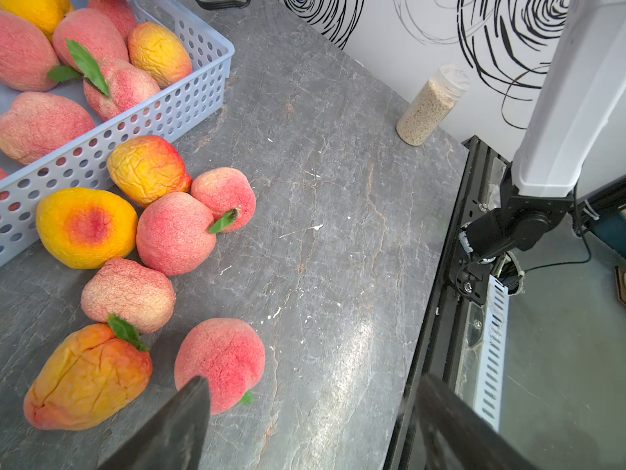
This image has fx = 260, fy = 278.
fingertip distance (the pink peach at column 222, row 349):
130 mm.
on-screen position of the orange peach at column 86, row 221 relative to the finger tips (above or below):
Above.
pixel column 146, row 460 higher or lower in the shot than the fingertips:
Lower.
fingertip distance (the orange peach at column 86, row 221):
230 mm.
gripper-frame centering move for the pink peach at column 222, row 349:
Left by 69 mm and down by 75 mm.
